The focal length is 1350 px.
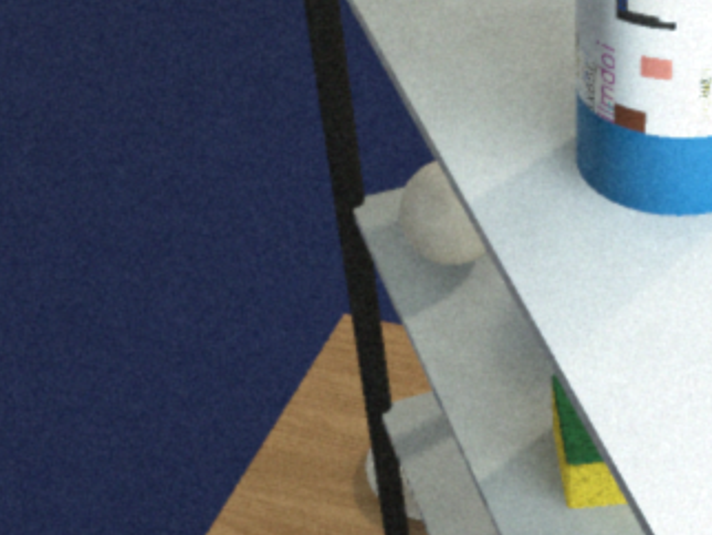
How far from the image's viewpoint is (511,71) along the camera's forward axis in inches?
26.23

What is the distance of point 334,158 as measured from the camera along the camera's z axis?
0.905 metres

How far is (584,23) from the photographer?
0.543m

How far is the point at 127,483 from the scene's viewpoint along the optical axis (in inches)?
87.61

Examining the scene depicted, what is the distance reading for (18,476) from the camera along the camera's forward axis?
2265mm
